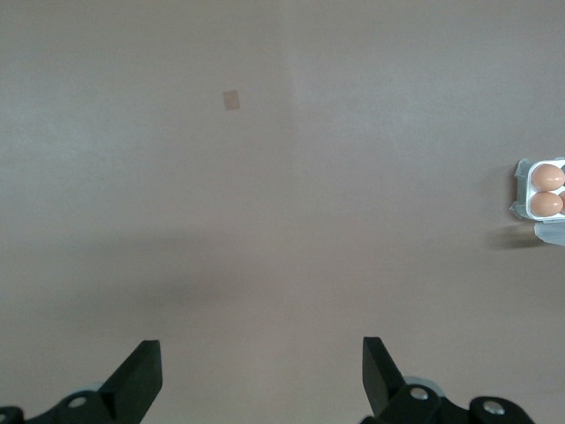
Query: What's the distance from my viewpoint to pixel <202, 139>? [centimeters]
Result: 56.2 centimeters
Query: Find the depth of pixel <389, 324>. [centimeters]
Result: 61.9 centimeters
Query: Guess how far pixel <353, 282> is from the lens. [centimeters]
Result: 60.5 centimeters
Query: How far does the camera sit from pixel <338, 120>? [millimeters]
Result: 563 millimeters
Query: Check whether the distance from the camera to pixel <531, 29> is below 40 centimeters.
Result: no
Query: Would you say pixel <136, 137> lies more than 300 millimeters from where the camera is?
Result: yes
